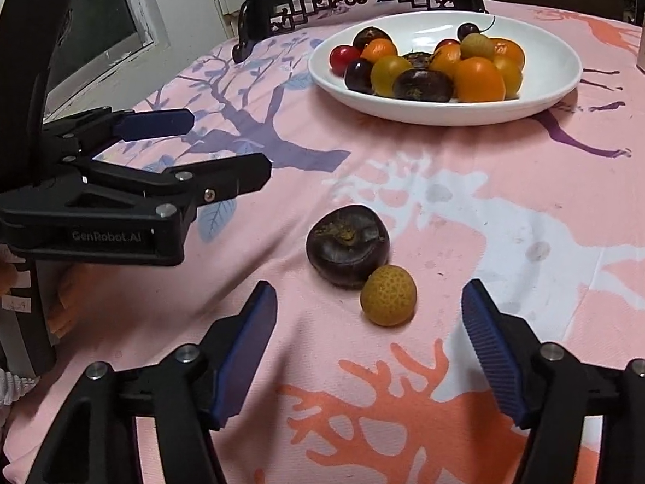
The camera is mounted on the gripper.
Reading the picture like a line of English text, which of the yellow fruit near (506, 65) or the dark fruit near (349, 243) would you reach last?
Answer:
The yellow fruit
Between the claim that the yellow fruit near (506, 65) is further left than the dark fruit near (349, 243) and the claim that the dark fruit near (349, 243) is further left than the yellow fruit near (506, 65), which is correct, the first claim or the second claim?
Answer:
The second claim
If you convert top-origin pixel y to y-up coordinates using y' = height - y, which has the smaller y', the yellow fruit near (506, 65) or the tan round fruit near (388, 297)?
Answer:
The tan round fruit
